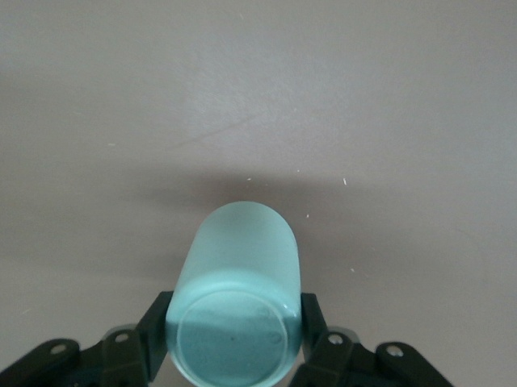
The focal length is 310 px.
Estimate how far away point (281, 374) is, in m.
0.127
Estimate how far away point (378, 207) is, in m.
0.267
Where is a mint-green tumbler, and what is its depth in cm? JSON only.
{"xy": [234, 322], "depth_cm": 12.2}
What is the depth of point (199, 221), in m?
0.268
